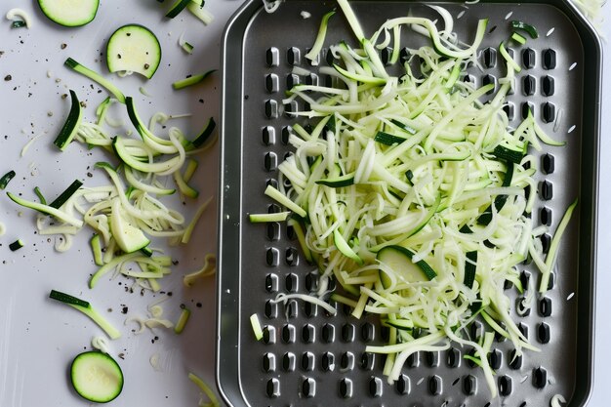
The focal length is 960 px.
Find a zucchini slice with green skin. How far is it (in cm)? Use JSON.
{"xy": [86, 311], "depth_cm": 71.6}
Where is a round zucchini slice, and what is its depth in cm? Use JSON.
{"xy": [134, 51], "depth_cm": 71.8}
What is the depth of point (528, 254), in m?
0.689
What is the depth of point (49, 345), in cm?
72.3
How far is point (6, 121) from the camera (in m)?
0.724
